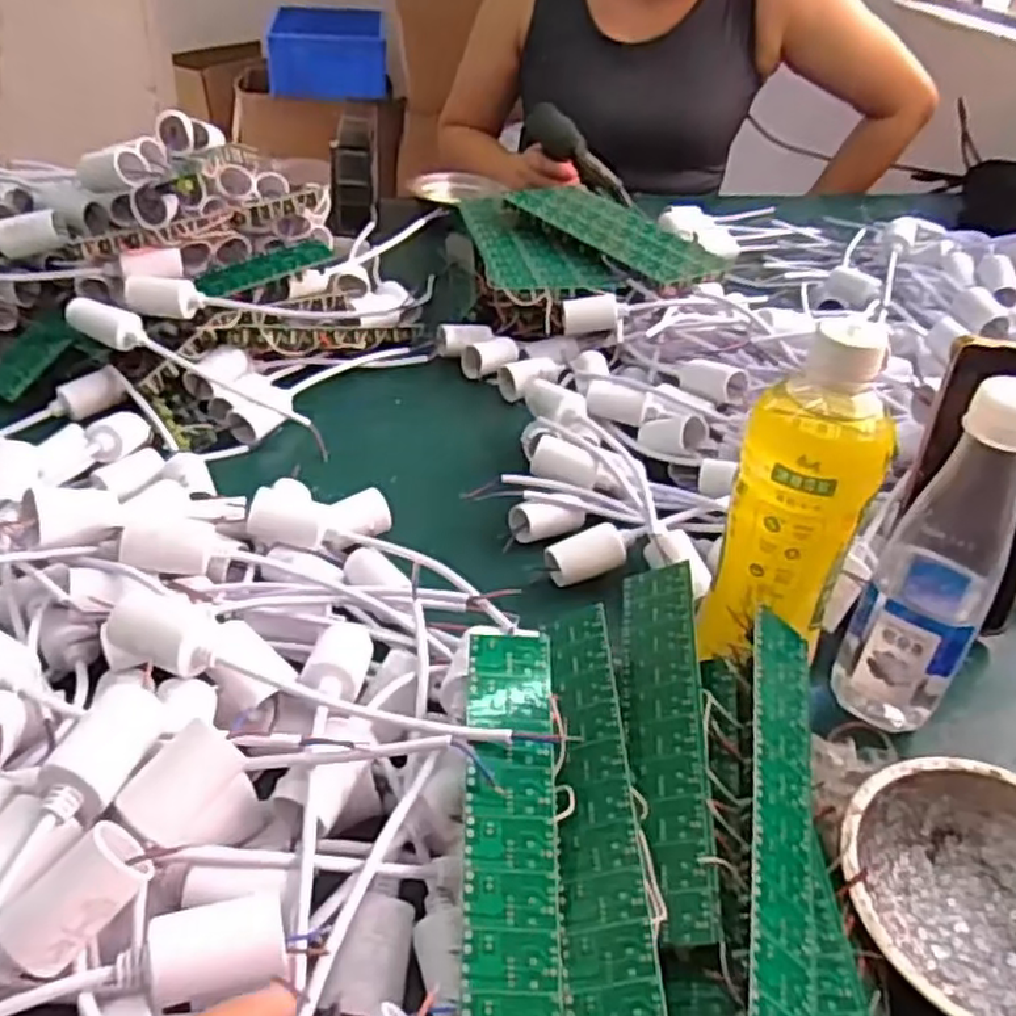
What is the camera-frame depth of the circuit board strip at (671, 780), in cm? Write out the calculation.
Edges: (650, 570), (688, 947)
True size parallel to the image plane ≈ 17.1 cm
Apparent size = √((688 − 650)² + (947 − 570)²) = 379 px
Focal length ≈ 890 px
Distance = focal length × true size / apparent size = 890 × 17.1 / 379 = 40.2 cm
